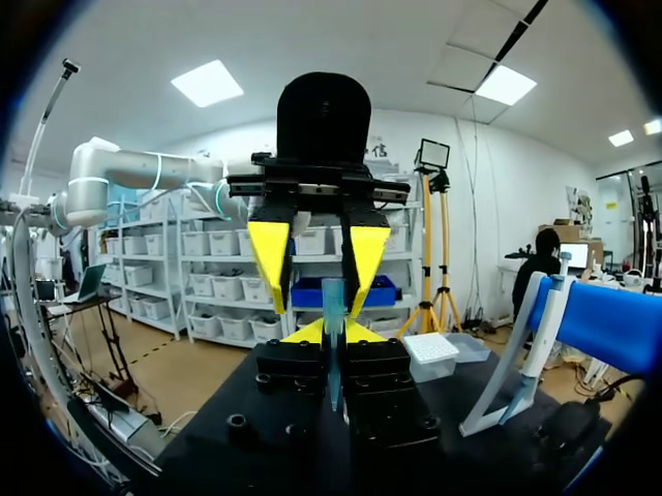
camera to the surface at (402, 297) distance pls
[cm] 182.0 cm
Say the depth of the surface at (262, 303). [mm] 1781 mm
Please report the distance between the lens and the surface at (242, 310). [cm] 204.7 cm
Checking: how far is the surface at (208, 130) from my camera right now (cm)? 238.9 cm
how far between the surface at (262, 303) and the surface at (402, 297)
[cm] 123.5 cm
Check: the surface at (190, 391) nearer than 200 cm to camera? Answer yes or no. yes
